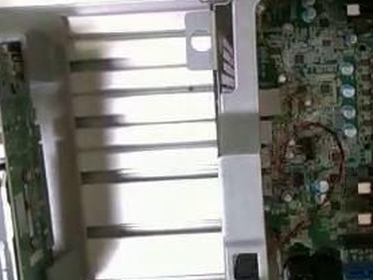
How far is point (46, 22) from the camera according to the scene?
1.272 ft

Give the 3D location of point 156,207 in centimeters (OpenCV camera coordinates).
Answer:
(-2.0, 4.8, 38.7)

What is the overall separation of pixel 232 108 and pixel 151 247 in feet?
0.64

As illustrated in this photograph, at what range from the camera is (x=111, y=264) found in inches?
15.59

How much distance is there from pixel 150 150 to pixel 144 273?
89mm

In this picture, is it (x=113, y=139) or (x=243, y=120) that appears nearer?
(x=243, y=120)

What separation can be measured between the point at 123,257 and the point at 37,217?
73mm

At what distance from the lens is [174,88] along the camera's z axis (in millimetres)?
378

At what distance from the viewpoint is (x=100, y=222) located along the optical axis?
395 mm

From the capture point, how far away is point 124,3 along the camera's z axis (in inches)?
14.91

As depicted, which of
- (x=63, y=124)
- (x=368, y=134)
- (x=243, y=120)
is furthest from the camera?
(x=63, y=124)

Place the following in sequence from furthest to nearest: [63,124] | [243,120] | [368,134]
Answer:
[63,124] > [368,134] > [243,120]

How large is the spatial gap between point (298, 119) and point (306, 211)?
0.06m

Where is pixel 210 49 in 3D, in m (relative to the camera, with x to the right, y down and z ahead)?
(0.010, -0.038, 0.222)

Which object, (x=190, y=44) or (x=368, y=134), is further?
(x=368, y=134)

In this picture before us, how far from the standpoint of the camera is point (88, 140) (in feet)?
1.29

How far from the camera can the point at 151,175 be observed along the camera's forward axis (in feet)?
1.27

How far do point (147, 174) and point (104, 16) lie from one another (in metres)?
0.12

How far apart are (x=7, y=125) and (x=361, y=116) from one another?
21.8 cm

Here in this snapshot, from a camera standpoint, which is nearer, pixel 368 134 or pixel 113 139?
pixel 368 134

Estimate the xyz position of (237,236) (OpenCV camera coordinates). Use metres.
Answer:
(0.020, 0.038, 0.210)

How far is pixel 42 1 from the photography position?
38.8cm

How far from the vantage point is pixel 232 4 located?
22.0 cm
